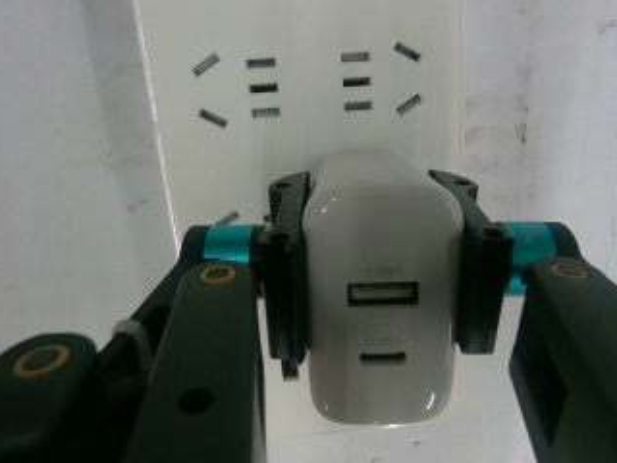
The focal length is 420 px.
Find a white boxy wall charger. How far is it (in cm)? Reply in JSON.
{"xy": [382, 215], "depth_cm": 7.9}
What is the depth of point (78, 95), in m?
0.134
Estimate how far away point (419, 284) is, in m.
0.084
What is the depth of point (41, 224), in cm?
14.3
